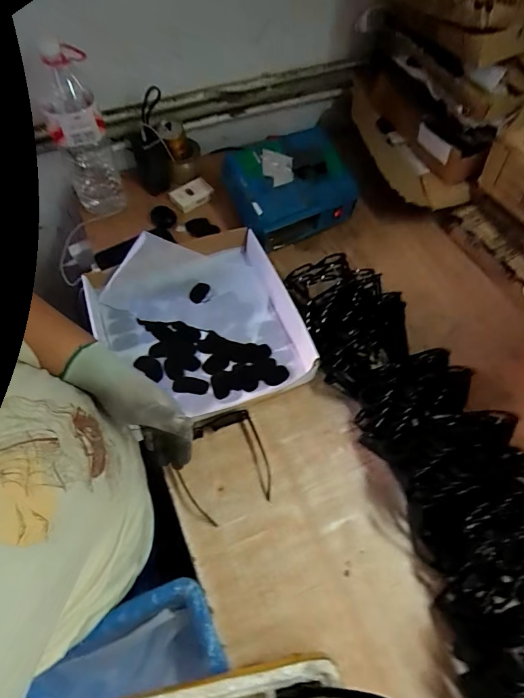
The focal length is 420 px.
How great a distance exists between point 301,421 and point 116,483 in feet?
1.180

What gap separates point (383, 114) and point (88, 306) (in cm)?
78.8

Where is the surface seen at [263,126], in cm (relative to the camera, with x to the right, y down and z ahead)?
(0.2, -53.5, 101.1)

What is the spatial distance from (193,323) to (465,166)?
2.098 ft

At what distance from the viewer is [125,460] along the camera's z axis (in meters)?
0.501

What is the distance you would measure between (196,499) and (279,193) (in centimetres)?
59.6

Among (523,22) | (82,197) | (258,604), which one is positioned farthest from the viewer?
(82,197)

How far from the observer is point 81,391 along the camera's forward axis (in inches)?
19.10

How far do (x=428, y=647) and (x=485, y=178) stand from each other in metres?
0.834

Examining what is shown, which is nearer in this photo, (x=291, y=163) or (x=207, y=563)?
(x=207, y=563)

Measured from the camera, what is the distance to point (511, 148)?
2.510ft

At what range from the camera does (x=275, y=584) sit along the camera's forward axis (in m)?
0.611

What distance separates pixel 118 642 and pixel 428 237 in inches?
36.52

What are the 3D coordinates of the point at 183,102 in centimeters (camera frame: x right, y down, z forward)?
(-17.3, -54.0, 92.0)

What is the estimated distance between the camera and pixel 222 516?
2.145 feet

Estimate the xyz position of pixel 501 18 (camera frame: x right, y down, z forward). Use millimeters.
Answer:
(395, -545, 693)

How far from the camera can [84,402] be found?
46.6 cm

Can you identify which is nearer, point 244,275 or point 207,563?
point 207,563

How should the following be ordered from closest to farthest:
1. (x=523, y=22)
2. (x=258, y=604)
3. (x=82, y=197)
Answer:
1. (x=258, y=604)
2. (x=523, y=22)
3. (x=82, y=197)

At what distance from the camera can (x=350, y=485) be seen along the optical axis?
68.1 cm

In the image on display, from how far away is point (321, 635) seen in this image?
581 mm

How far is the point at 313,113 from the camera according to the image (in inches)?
40.90

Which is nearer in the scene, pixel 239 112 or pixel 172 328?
pixel 172 328
